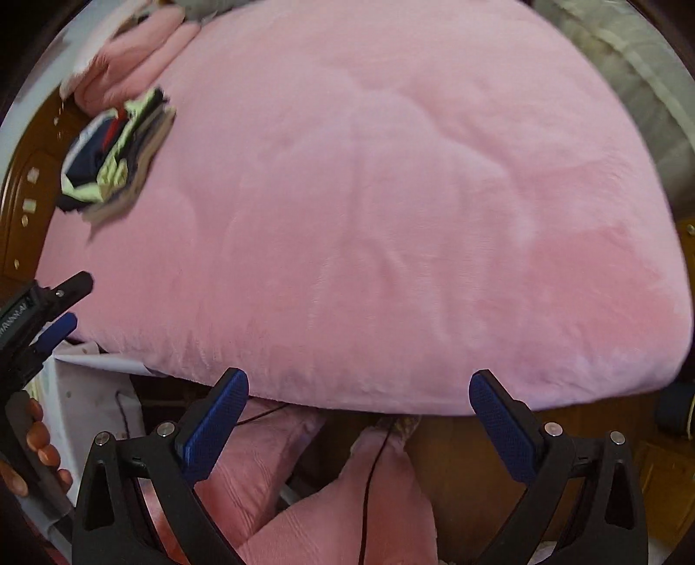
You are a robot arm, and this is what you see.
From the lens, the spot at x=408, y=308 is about 292 millimeters away.
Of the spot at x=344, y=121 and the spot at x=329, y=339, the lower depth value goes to the spot at x=329, y=339.
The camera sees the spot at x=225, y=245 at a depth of 350 millimeters.
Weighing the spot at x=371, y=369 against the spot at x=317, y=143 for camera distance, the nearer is the spot at x=371, y=369.
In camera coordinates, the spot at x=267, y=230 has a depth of 340 millimeters.
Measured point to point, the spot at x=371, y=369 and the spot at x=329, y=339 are 59 millimeters apart.
